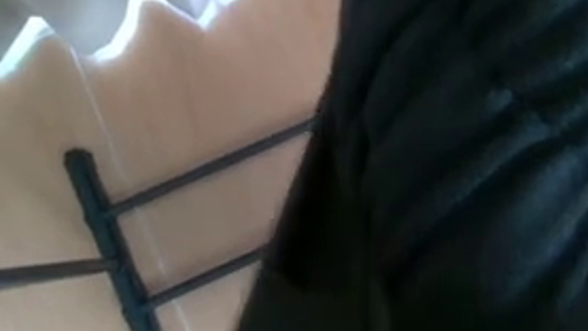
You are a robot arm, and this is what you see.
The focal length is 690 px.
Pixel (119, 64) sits 1.30 meters from the camera.
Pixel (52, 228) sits 1.27 meters from the camera.
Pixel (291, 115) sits 1.26 meters from the camera.
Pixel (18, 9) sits 1.18 meters from the camera.
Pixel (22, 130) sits 1.29 meters from the camera.
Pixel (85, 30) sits 1.23 meters from the camera.
